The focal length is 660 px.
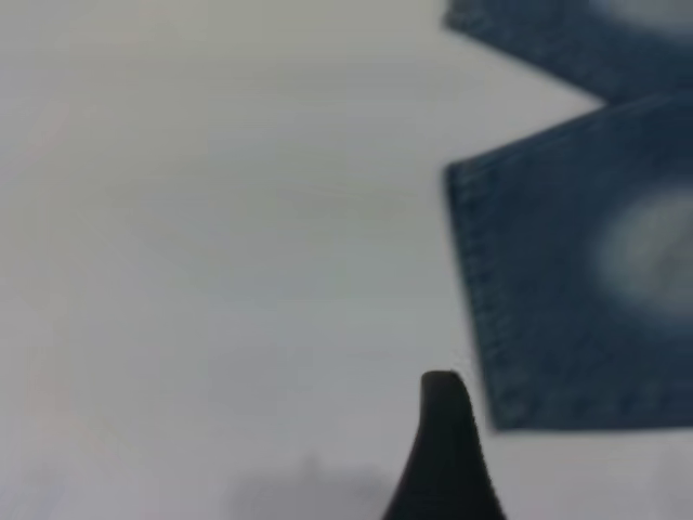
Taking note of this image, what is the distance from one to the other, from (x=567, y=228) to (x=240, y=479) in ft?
0.78

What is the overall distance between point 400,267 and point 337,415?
0.306 feet

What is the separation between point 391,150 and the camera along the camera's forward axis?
0.41 m

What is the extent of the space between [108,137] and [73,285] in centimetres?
9.2

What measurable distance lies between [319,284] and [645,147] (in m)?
0.22

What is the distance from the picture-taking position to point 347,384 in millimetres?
375

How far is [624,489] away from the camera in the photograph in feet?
1.18

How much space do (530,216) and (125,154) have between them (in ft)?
0.81

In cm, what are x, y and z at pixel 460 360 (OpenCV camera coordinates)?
(6.1, 5.3, 38.0)

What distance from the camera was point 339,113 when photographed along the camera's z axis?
40.9 centimetres

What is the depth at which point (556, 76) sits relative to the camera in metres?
0.42

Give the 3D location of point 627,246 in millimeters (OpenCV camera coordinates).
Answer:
(163, -13, 400)

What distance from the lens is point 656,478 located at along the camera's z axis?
1.183 feet

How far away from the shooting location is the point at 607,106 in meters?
0.42

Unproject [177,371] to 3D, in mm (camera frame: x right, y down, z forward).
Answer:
(-99, 58, 374)

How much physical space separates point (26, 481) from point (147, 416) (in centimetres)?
7.0

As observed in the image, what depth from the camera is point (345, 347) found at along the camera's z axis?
38.0cm

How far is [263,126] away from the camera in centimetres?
40.5
